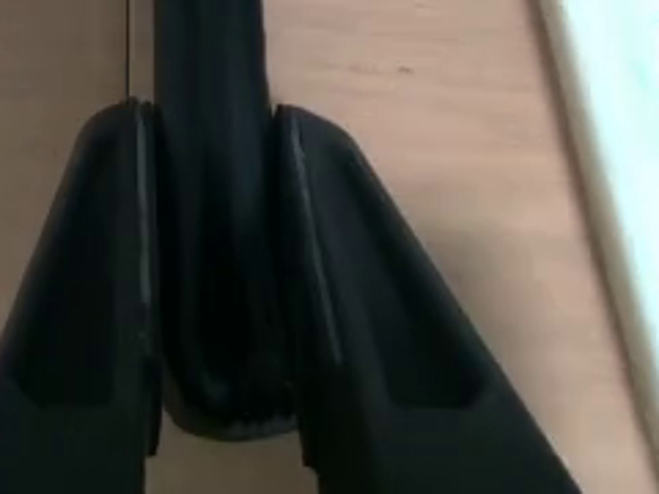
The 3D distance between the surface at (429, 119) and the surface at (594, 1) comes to 0.037 m.
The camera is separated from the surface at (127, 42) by 0.163 m.
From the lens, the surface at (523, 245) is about 0.172 m away.
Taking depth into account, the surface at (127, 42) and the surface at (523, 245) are 0.081 m apart.
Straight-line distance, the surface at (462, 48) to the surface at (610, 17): 0.027 m.
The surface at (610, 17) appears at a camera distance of 0.176 m.
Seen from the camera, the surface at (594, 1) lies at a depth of 0.177 m.
